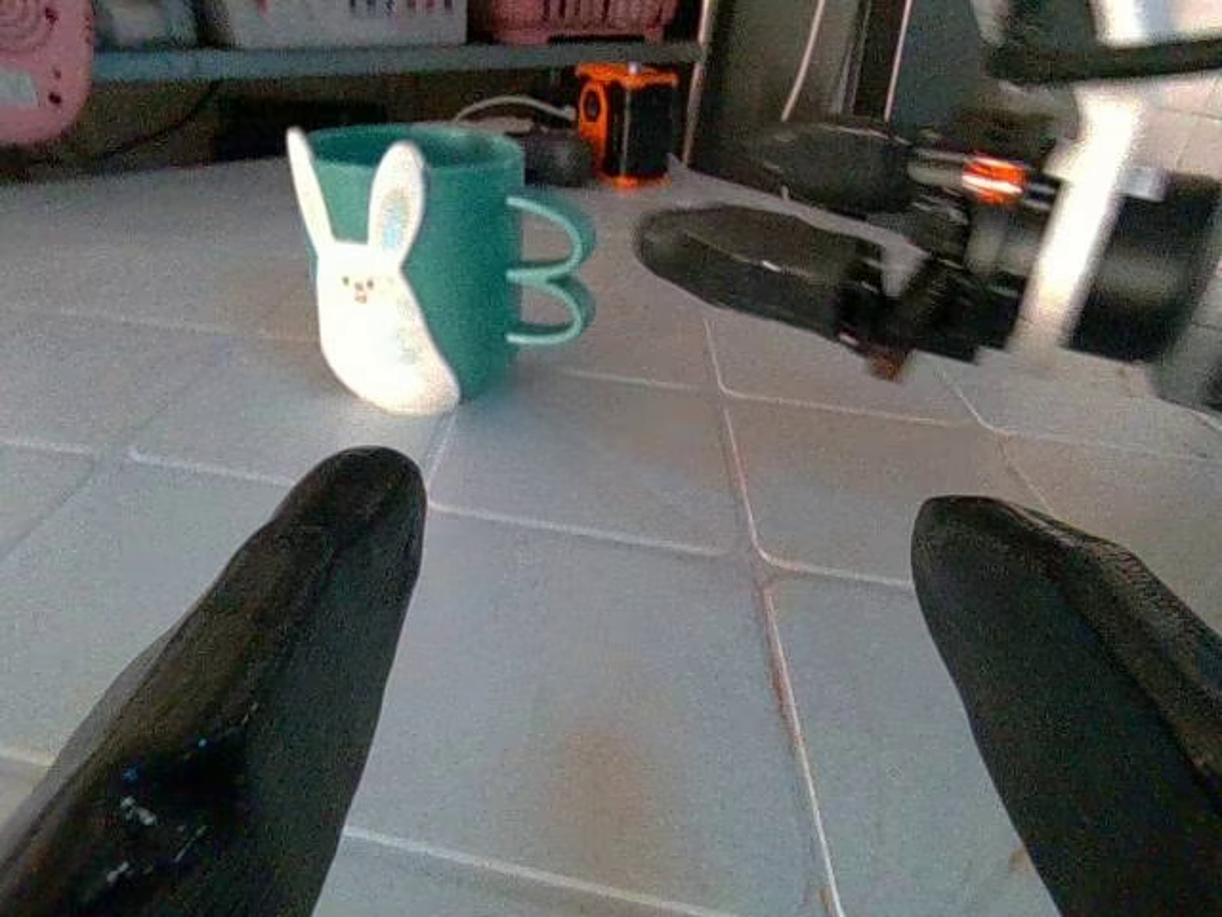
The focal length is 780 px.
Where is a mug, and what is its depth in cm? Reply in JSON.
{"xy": [413, 209], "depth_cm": 24.3}
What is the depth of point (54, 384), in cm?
31.2
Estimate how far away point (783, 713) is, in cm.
19.1
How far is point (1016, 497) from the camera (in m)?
0.278
